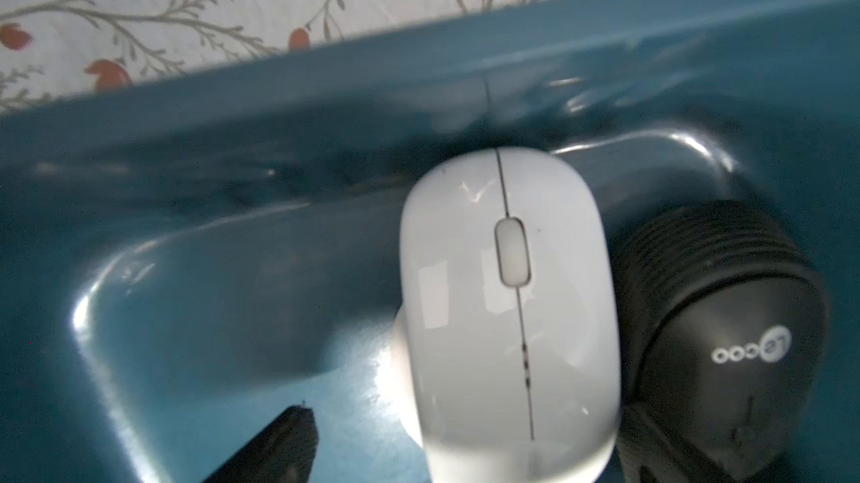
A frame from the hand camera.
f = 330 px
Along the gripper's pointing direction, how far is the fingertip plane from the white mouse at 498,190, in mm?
13 millimeters.
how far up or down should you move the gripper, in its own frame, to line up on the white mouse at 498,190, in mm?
Up: 61 millimeters.
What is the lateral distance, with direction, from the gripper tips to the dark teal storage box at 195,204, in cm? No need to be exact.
Left: 8 centimeters.
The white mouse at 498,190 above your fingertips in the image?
Yep.
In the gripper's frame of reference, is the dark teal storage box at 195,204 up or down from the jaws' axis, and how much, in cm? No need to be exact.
Up: 5 centimeters.
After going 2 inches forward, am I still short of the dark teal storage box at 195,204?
Nope.
